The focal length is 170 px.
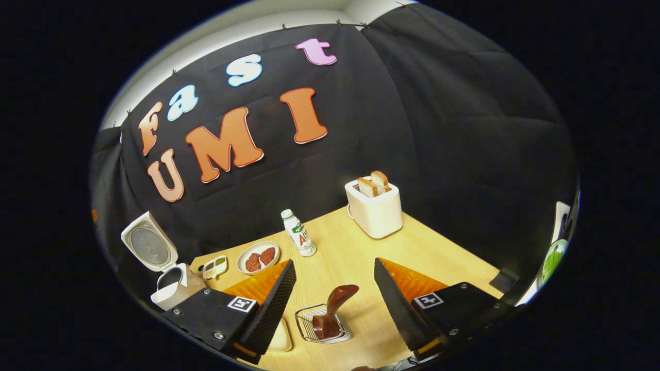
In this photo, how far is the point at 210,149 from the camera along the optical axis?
59.8 cm

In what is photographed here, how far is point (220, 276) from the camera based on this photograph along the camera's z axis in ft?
1.575

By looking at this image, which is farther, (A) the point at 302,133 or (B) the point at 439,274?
(A) the point at 302,133

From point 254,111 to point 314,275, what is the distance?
76.3cm

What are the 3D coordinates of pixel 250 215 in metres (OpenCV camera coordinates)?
(-0.410, 0.155, 0.753)

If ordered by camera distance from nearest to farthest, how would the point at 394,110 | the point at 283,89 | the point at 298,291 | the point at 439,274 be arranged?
1. the point at 439,274
2. the point at 298,291
3. the point at 283,89
4. the point at 394,110

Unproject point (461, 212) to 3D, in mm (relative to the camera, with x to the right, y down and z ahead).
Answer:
(620, 126, 596)

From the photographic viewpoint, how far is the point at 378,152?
0.763 m

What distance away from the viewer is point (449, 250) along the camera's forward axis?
1.021 ft

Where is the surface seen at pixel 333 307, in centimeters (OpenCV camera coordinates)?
(0.3, 17.7, 16.1)

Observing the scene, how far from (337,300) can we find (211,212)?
838 millimetres

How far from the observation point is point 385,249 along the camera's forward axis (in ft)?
1.393

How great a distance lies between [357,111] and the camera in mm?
706

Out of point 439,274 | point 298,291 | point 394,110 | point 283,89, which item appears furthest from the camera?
point 394,110

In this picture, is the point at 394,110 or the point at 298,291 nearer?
the point at 298,291

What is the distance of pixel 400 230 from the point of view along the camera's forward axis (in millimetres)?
474

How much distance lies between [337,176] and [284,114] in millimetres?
422

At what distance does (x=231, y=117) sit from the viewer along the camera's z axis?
58.0 centimetres

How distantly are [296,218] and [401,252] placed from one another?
0.326 m

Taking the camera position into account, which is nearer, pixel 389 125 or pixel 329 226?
pixel 329 226

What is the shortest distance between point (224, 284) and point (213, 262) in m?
0.226

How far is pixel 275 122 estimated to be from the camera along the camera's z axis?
0.649m

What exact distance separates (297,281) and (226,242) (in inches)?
24.92
